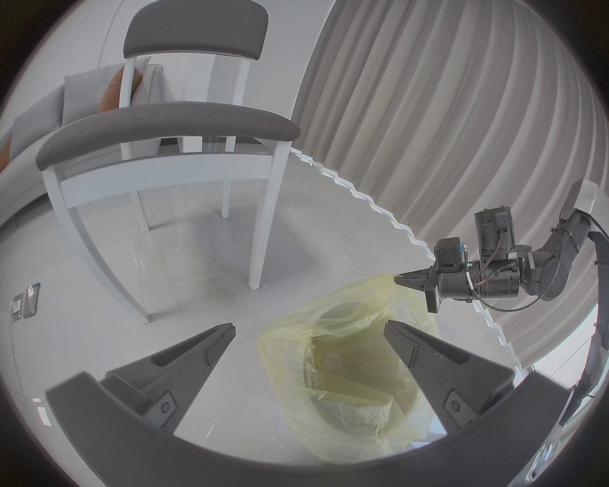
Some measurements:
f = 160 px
**i need the depth for the spot at [337, 126]
(Unit: cm) Just the number.**
136.7

**i need the depth for the spot at [391, 216]
(Unit: cm) Just the number.**
128.3

**i need the depth for the spot at [442, 154]
(Unit: cm) Just the number.**
81.5

**i need the depth for the spot at [259, 226]
(Unit: cm) Just the number.**
34.2

**i need the depth for the spot at [278, 93]
(Unit: cm) Just the number.**
139.0

**i need the depth for the spot at [205, 279]
(Unit: cm) Just the number.**
46.1

**How distant is the spot at [391, 216] from the spot at [442, 154], in cm? Just the number.**
62.8

**I'd like the distance from the camera to the spot at [214, 230]. (Unit: cm) Just the number.**
61.6

